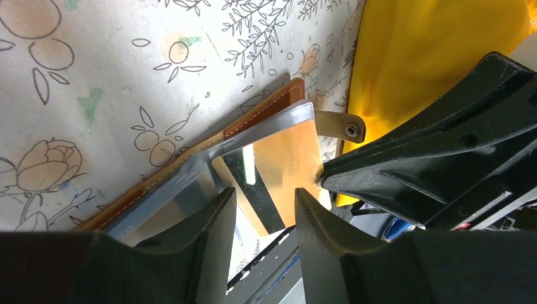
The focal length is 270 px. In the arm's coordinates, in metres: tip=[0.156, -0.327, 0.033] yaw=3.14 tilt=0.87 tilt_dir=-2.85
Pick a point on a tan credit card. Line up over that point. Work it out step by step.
Tan credit card: pixel (275, 166)
Where the gripper would land: (260, 185)
Gap right in the image ≈ 0.008 m
Gap up in the image ≈ 0.011 m
Image right, in the arm's axes = (cos(yaw), sin(yaw)) = (cos(3.14), sin(3.14)) = (-1.000, 0.002)
Image up, in the arm's axes = (-sin(yaw), cos(yaw)) = (-0.002, -1.000)
Move = gap right × image right + gap up × image up = 0.008 × (-1.000, 0.002) + 0.011 × (-0.002, -1.000) = (-0.008, -0.011) m
New position = tip + move = (0.156, -0.327) + (-0.008, -0.011) = (0.148, -0.338) m
Length of the move = √((-0.008)² + (-0.011)²) = 0.014 m
Lined up to begin with (within 0.02 m)? 0.014 < 0.02, so yes
